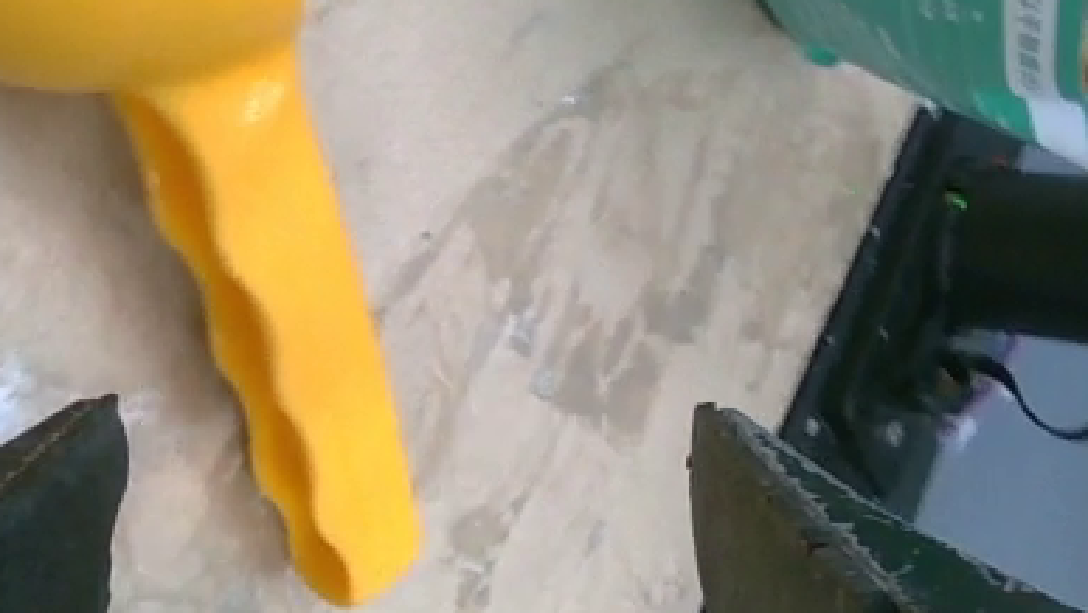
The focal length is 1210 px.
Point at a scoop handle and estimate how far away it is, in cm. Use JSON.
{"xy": [226, 139], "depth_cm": 17.1}
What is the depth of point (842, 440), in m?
0.427
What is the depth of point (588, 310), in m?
0.308
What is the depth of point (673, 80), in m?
0.328
